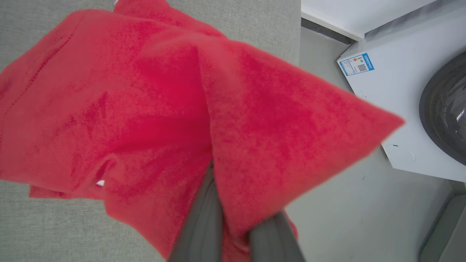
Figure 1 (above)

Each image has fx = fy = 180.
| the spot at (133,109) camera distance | 123mm |
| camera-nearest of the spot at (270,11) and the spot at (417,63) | the spot at (270,11) |
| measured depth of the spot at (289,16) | 236mm |
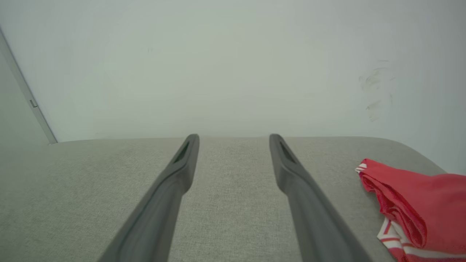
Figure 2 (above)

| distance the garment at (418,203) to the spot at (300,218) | 229mm |
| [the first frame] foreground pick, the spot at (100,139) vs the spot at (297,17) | the spot at (100,139) |
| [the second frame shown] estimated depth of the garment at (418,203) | 188mm |
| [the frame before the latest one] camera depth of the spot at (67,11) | 140mm |
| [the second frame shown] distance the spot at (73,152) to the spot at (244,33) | 619mm |
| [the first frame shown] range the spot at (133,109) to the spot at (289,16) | 230mm |
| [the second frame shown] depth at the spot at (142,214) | 62mm |
